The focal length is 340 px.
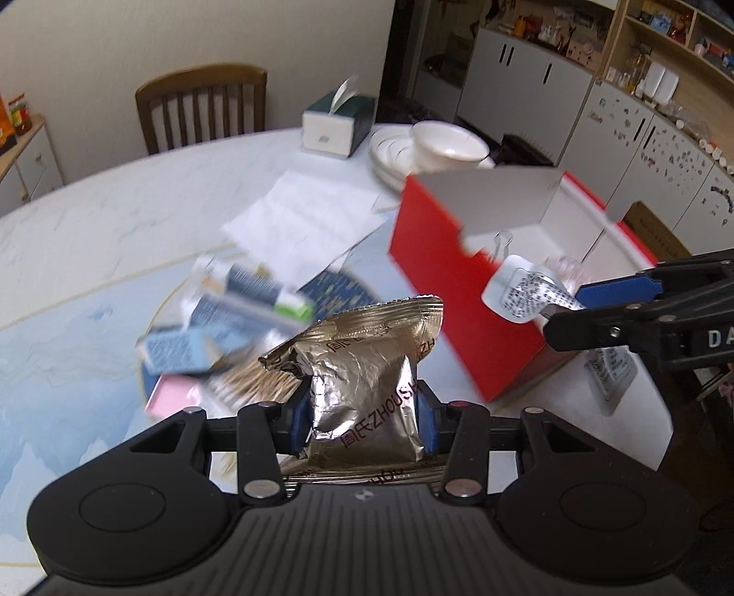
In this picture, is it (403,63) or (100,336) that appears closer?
(100,336)

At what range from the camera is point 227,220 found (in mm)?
404

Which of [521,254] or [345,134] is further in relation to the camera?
[345,134]

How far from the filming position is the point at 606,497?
4.7 centimetres

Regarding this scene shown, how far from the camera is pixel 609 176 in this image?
1444 millimetres

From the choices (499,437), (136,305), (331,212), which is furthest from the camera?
(331,212)

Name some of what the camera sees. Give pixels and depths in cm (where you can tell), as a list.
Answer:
- white packet (528, 296): 17.2 cm
- gold foil packet (363, 367): 13.1 cm
- red box (441, 294)
- table (92, 220): 38.0 cm

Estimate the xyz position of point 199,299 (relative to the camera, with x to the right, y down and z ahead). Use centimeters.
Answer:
(-14.0, -0.6, 27.2)

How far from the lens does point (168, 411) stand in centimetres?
24.5

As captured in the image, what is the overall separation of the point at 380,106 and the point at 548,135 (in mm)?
1494

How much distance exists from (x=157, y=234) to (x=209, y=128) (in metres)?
0.881

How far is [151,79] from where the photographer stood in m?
0.780

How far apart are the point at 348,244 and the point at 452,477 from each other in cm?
35.3

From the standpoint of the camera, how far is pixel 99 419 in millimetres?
229

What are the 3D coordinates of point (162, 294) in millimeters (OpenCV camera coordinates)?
(-214, -12, 323)

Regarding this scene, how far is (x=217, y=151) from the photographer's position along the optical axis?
20.06 inches

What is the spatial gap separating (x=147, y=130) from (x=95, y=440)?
1.096 metres

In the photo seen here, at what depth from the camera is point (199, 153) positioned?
0.503 metres
